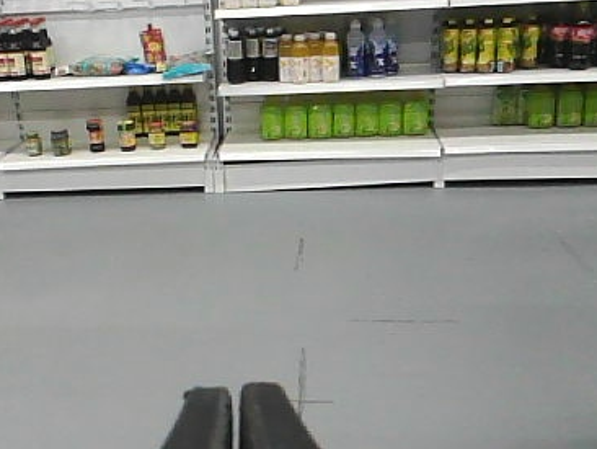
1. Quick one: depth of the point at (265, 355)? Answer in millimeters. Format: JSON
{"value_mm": 2073}
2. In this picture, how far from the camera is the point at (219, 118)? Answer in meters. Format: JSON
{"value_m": 3.558}
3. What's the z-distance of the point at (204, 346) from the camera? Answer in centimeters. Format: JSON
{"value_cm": 211.3}
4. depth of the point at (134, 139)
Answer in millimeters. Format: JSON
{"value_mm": 3388}
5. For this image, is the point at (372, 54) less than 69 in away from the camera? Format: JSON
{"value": false}
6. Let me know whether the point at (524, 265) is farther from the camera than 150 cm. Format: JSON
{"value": true}
